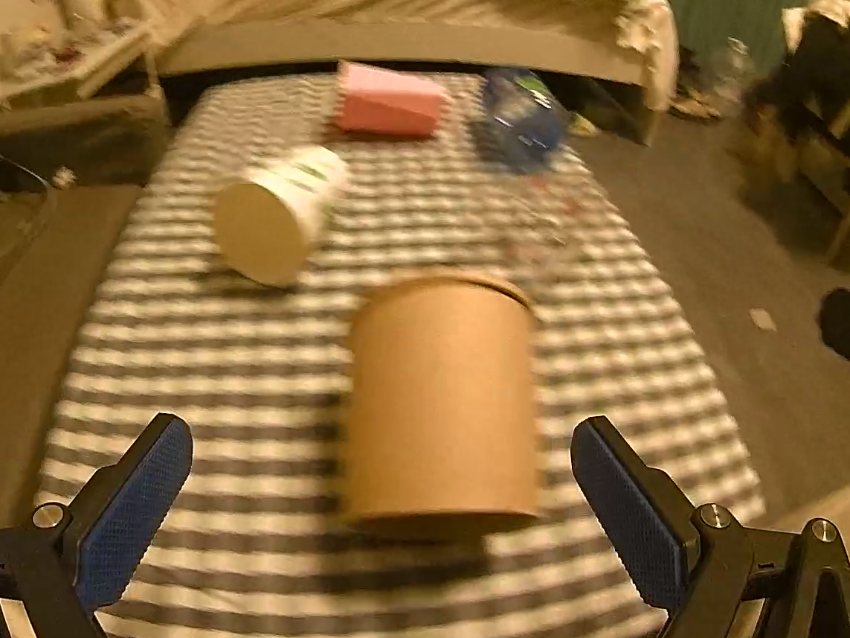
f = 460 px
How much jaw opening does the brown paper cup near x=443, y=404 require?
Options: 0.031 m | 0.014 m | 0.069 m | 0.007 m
0.069 m

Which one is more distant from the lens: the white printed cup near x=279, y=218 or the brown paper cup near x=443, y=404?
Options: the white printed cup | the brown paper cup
the white printed cup

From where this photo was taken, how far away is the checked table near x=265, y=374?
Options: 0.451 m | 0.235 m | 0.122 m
0.235 m

